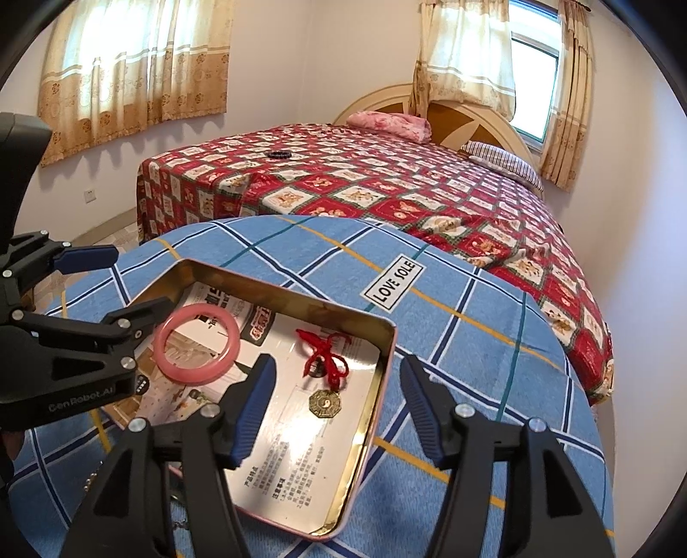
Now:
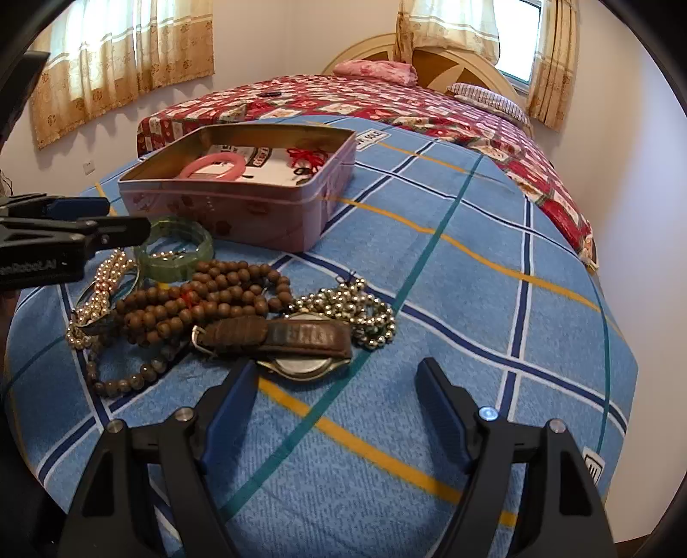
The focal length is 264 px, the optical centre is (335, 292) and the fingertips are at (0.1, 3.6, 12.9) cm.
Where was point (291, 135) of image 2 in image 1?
[302, 300]
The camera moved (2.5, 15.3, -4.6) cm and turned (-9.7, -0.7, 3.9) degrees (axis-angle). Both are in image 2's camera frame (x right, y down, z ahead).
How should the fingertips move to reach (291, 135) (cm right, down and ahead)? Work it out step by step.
Same point in image 1: (302, 300)
Lens distortion: too large to triangulate
Estimated depth ≈ 25.5 cm
Right of the camera ≈ -4.9 cm
Down from the camera ≈ -17.6 cm
From the fingertips = (right, down, depth) - fingertips = (-4.9, -17.6, 25.5) - (0.1, 3.6, 12.9) = (-5.0, -21.2, 12.6) cm
If I closed now, would that point be between the fingertips? no
